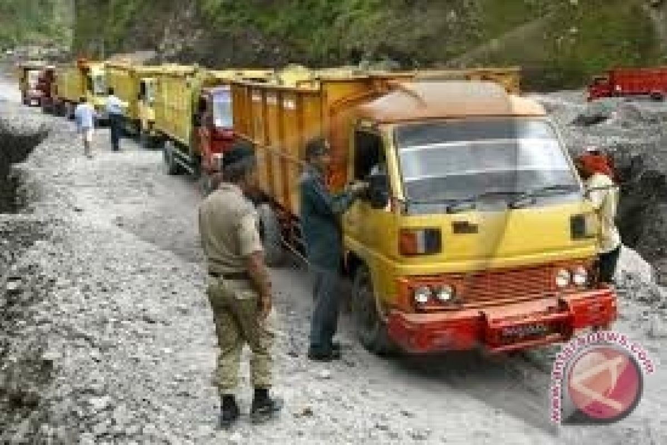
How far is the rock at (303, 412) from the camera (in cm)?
795.7
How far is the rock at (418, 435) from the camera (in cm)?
771.5
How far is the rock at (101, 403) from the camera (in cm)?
824.2
